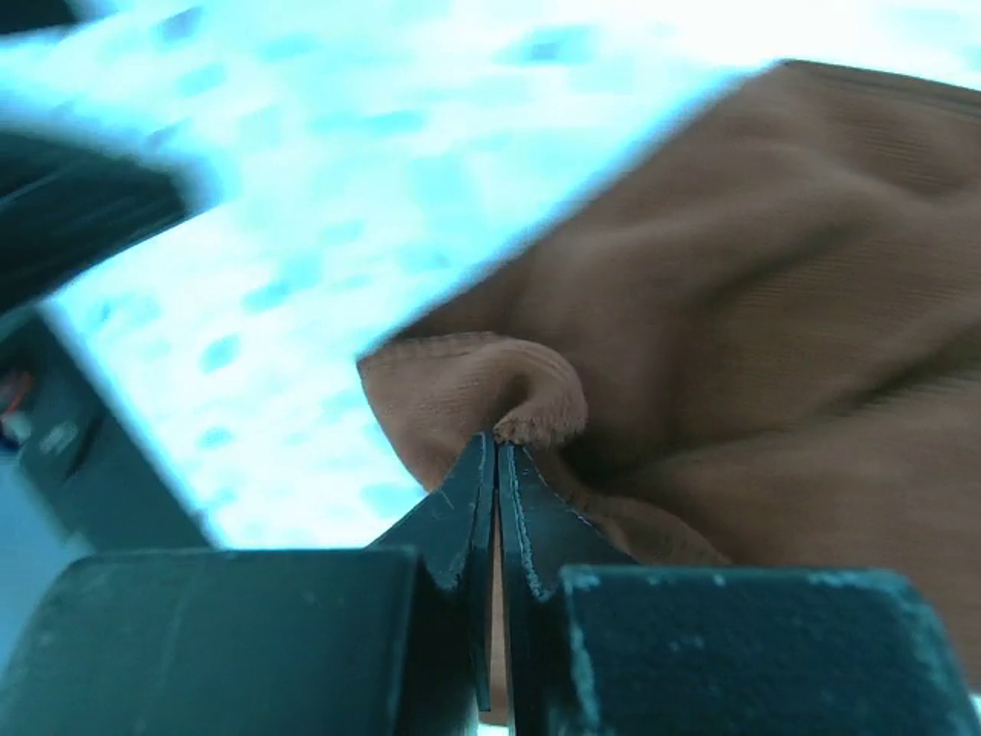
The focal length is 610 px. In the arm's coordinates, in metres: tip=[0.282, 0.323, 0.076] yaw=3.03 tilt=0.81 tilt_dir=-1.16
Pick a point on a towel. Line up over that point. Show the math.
Towel: pixel (730, 356)
Where the gripper would land: (593, 393)
Gap right in the picture ≈ 0.046 m
Gap up in the picture ≈ 0.019 m
Picture right, in the arm's axes = (cos(yaw), sin(yaw)) = (cos(3.03), sin(3.03)) = (-0.994, 0.111)
Picture up, in the arm's axes = (-sin(yaw), cos(yaw)) = (-0.111, -0.994)
Move = gap right * picture right + gap up * picture up = 0.046 * (-0.994, 0.111) + 0.019 * (-0.111, -0.994) = (-0.048, -0.014) m
New position = tip + move = (0.282, 0.323) + (-0.048, -0.014) = (0.234, 0.309) m
Length of the move = sqrt((-0.048)^2 + (-0.014)^2) = 0.050 m
Lined up already (within 0.02 m)? 0.050 >= 0.02, so no
